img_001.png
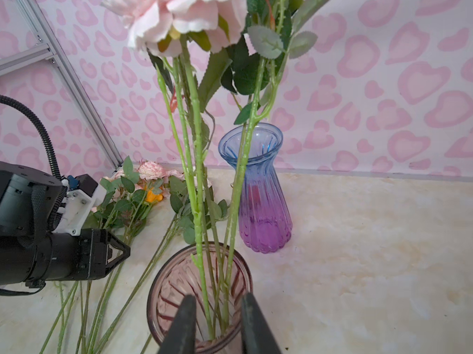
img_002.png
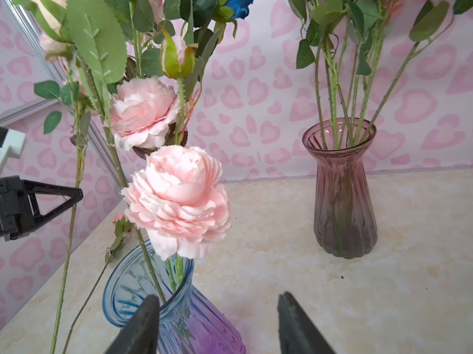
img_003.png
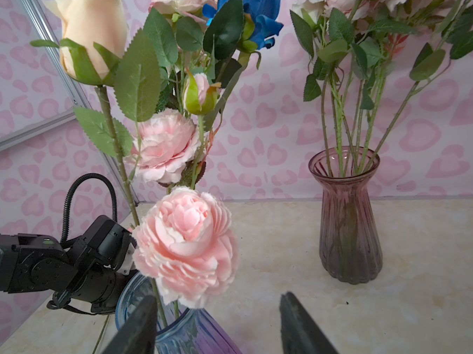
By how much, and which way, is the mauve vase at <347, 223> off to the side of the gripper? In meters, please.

0.214 right

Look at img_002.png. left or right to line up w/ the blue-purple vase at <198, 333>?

left

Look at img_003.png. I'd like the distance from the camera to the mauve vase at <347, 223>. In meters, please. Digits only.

0.378

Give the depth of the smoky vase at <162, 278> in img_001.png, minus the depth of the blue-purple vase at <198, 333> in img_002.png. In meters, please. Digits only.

-0.037

